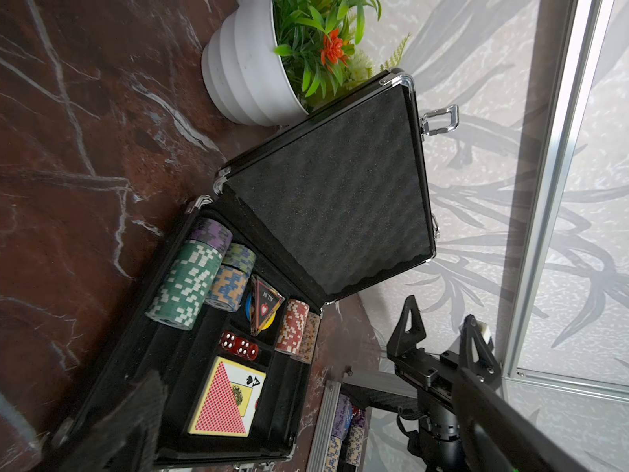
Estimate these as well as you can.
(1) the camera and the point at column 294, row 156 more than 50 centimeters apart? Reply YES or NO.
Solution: NO.
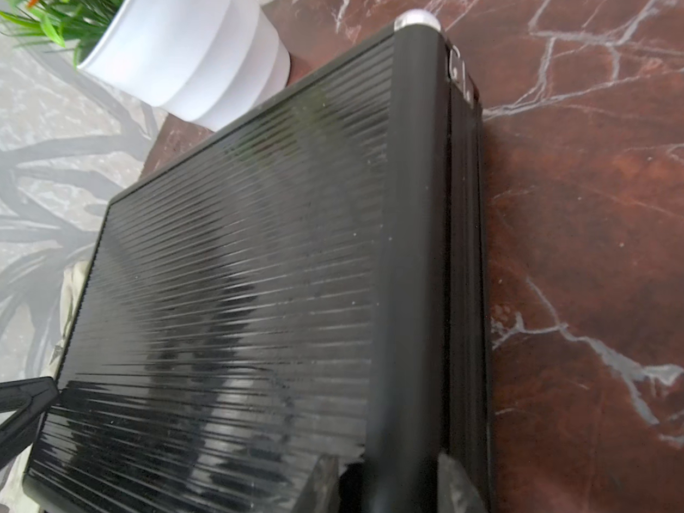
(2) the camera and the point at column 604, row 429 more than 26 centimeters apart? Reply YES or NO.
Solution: NO.
